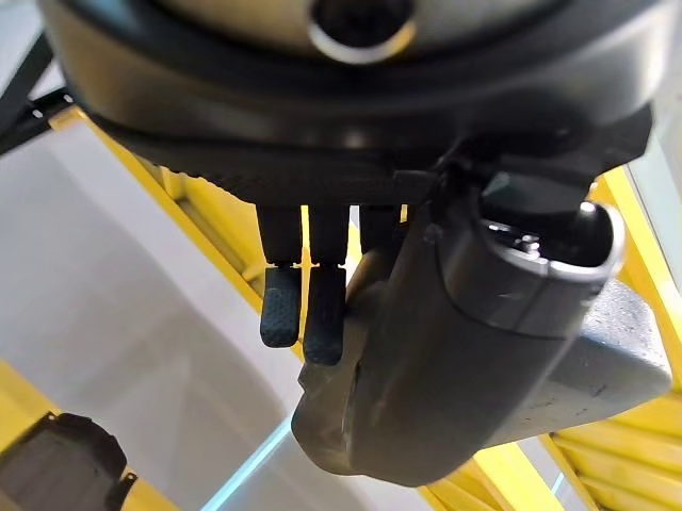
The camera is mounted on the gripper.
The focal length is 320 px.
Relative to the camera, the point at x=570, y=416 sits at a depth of 115mm.
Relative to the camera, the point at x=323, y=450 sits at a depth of 182mm.
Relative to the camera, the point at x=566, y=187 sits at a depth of 64mm.
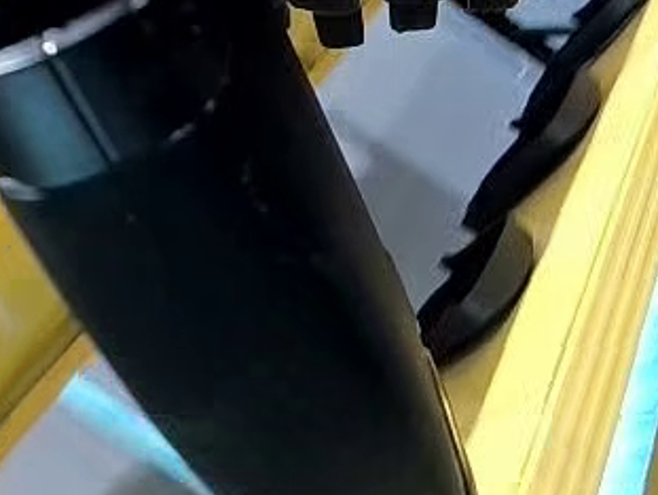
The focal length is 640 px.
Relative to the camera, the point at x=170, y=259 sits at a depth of 62mm.
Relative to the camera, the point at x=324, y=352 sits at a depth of 71mm.
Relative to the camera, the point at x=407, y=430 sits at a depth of 84mm.
